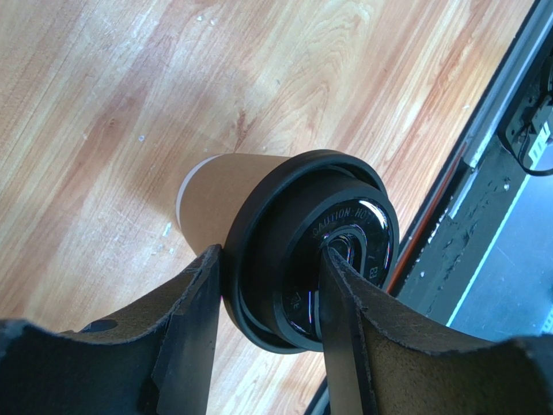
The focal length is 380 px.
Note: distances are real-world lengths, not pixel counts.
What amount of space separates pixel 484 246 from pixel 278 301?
15.49 inches

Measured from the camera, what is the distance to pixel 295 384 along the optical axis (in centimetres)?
32.2

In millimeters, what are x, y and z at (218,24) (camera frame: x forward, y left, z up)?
(201, 31, 99)

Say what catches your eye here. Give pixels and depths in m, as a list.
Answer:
- takeout coffee (223, 194): 0.157 m

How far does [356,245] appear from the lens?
0.505 feet

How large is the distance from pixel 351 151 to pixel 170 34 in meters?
0.15

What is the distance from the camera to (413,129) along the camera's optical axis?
319mm

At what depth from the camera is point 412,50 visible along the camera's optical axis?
29.1 cm

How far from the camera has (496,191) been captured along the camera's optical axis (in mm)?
420

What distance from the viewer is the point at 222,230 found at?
5.65 inches

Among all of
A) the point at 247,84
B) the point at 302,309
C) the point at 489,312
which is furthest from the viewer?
the point at 489,312

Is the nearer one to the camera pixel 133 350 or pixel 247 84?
pixel 133 350

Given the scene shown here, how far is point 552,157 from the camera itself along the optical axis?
48.3 centimetres

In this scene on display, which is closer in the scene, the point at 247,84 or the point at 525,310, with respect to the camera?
the point at 247,84

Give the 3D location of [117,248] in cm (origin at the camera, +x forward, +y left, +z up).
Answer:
(20.2, 8.7, -2.3)

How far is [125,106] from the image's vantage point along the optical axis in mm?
185

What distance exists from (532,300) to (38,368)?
0.72m

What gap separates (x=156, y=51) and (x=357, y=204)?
12.6cm
